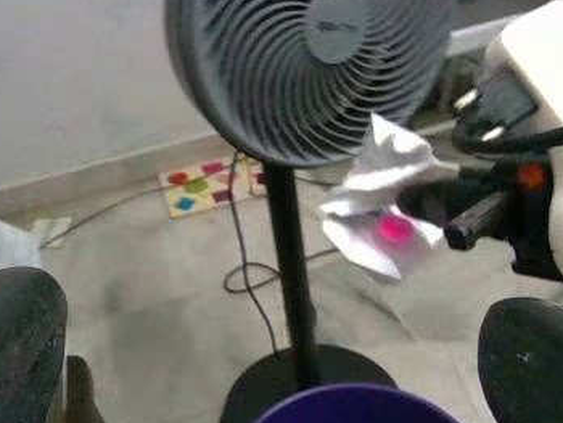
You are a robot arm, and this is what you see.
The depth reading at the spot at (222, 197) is 60.0 inches.
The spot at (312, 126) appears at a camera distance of 24.1 inches.
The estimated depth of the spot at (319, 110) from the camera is 23.9 inches.
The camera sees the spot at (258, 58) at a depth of 22.3 inches.
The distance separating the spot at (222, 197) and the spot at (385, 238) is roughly 45.9 inches.
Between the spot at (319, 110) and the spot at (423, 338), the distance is 26.3 inches.
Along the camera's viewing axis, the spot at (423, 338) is 45.6 inches out.
